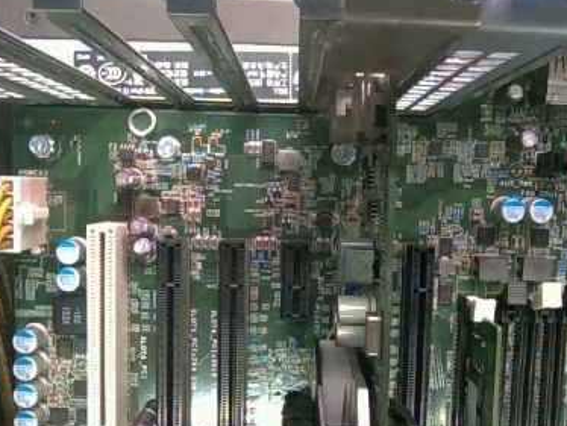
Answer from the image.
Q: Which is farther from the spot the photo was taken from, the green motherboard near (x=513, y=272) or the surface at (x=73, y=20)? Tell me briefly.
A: I'd go with the green motherboard near (x=513, y=272).
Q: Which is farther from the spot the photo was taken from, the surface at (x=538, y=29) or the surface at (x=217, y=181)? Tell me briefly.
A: I'd go with the surface at (x=217, y=181).
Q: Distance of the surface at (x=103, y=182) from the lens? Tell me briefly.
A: Roughly 20.3 centimeters.
